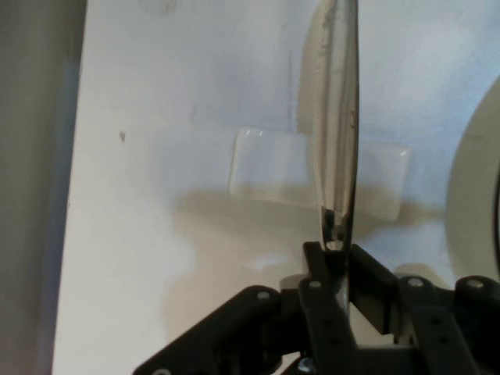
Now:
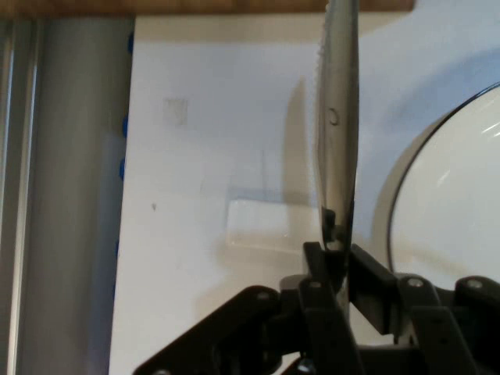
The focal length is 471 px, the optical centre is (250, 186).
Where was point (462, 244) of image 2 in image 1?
out of view
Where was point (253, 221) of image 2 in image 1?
[271, 163]
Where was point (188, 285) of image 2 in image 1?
[170, 253]
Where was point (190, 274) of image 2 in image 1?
[173, 237]
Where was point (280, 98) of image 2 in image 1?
out of view
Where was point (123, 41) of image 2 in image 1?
out of view
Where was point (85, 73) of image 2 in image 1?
out of view
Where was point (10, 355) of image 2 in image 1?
out of view
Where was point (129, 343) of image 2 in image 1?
[82, 331]
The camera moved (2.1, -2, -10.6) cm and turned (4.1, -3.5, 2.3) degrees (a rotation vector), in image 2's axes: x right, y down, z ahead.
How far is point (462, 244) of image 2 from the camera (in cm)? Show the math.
In image 1: out of view, so can't triangulate
Depth ≈ 28.4 cm
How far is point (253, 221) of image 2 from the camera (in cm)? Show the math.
In image 1: (271, 163)
Lens distortion: small
Corrected for the turn = (271, 163) rotated by (-4.1, 3.5, -2.3) degrees = (300, 195)
Parallax in x = 300 - 253 = 47 px
Pixels from centre = 300 - 250 = 50 px
Depth = (focal length * move right - pixels from centre * move ahead) / parallax = (471 * 2.1 - 50 * (-10.6)) / 47 = (989.1 - (-530)) / 47 = 1519.1 / 47 = 32.3 cm
